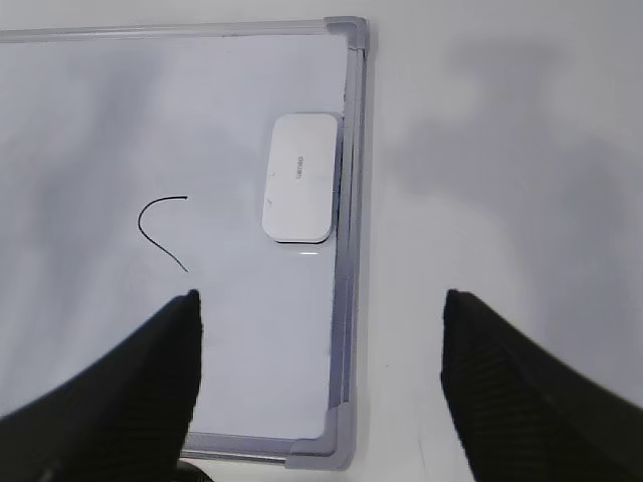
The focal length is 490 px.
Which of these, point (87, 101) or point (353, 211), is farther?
point (87, 101)

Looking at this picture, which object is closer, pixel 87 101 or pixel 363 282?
pixel 363 282

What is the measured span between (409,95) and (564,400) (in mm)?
468

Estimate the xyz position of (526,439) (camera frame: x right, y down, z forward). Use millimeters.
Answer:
(32, 35, 79)

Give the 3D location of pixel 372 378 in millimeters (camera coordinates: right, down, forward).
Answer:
(40, 128, 407)

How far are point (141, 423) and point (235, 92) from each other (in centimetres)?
48.3

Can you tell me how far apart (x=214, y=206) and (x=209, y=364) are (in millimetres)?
148

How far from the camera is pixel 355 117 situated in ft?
1.63

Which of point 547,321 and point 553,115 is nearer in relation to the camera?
point 547,321

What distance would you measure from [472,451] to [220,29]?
1.828 feet

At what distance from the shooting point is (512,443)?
0.08m

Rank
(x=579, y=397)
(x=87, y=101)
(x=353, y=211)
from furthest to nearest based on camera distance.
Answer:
1. (x=87, y=101)
2. (x=353, y=211)
3. (x=579, y=397)

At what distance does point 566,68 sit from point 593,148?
94mm

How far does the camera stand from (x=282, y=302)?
1.409ft

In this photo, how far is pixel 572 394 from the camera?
0.08 meters

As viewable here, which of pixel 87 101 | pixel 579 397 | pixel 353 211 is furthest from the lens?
pixel 87 101

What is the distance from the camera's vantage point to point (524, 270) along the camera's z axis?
16.86 inches

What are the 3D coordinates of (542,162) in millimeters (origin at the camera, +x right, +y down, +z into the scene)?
(205, -57, 466)

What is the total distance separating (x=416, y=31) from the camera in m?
0.54

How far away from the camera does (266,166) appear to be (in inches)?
19.21

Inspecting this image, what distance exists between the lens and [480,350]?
0.10 m

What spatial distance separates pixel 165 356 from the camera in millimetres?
94

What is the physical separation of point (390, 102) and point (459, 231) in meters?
0.16
